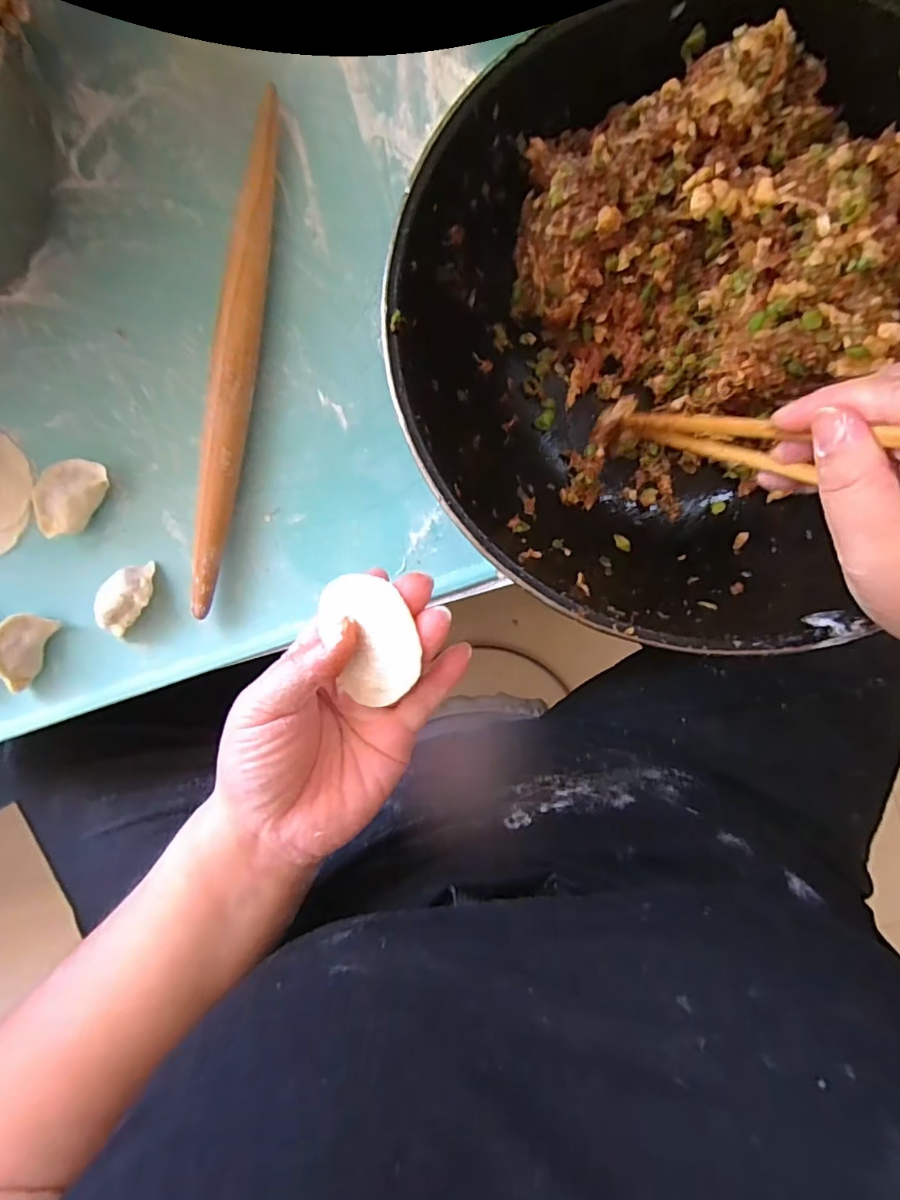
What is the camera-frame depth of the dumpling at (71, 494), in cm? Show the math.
Opposite edges: (71, 459), (71, 536)
Actual span across the line of sight ≈ 4.9 cm
Apparent span = 536 − 459 = 77 px
Focal length ≈ 550 px
Distance from the camera = focal length × actual span / apparent span = 550 × 4.9 / 77 = 35.0 cm
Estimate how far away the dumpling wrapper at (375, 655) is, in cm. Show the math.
Opposite edges: (349, 573), (392, 706)
Actual span across the line of sight ≈ 5.7 cm
Apparent span = √((392 − 349)² + (706 − 573)²) = 140 px
Distance from the camera = focal length × actual span / apparent span = 550 × 5.7 / 140 = 22.4 cm
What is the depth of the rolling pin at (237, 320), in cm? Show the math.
Opposite edges: (266, 90), (204, 619)
Actual span across the line of sight ≈ 32.8 cm
Apparent span = √((266 − 204)² + (619 − 90)²) = 533 px
Distance from the camera = focal length × actual span / apparent span = 550 × 32.8 / 533 = 33.8 cm
